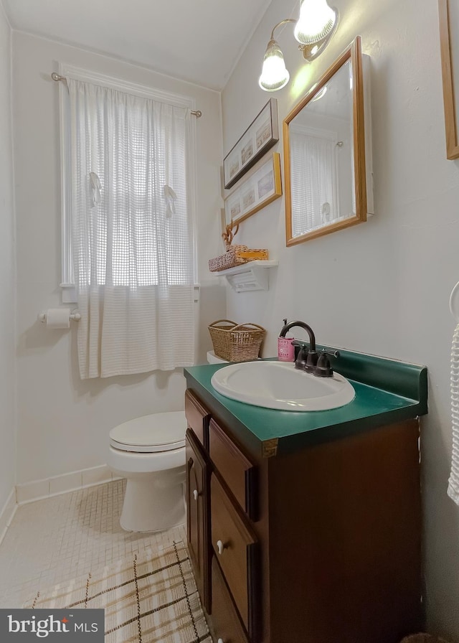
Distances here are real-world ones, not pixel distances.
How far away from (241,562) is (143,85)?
2.47 m

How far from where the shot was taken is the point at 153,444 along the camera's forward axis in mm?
1315

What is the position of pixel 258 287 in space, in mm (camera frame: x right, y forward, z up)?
(158, 1530, 185)

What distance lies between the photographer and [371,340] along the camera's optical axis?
0.89 metres

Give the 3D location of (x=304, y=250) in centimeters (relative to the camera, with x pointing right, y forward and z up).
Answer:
(32, 119, 30)

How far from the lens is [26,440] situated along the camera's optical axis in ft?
5.30

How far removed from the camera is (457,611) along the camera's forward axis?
0.68 m

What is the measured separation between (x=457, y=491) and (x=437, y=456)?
0.63ft

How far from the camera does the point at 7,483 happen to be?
4.82ft

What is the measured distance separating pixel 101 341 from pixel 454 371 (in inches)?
65.8

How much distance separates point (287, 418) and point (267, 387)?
43 centimetres

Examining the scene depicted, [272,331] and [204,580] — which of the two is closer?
[204,580]

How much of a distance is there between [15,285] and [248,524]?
1704 mm

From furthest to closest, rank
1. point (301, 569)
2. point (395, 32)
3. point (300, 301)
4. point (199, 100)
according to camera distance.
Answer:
point (199, 100), point (300, 301), point (395, 32), point (301, 569)

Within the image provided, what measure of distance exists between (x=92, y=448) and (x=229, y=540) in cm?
140

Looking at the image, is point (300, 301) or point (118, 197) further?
point (118, 197)

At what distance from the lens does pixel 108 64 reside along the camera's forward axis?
69.1 inches

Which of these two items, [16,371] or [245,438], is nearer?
[245,438]

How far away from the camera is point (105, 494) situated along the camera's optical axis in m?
1.68

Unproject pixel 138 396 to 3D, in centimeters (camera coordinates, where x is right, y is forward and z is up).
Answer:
(-60, 186, -49)

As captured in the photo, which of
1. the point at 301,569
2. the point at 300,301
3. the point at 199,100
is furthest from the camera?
the point at 199,100

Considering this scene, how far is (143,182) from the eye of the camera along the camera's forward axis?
5.87 ft

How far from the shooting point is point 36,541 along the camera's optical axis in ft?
4.40
